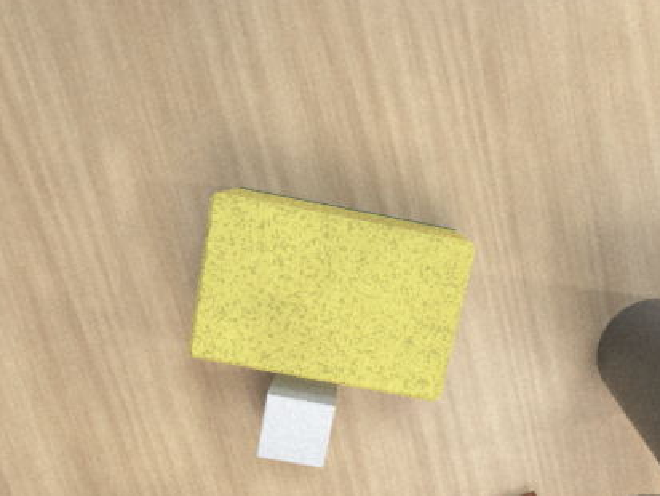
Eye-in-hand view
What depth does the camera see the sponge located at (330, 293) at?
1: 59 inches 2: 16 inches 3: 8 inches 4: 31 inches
3
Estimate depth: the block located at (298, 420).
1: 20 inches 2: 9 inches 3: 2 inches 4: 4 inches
2
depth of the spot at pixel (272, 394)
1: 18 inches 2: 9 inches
2
